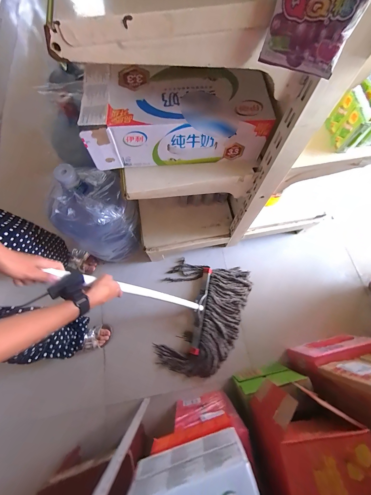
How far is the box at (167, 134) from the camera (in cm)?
48.3
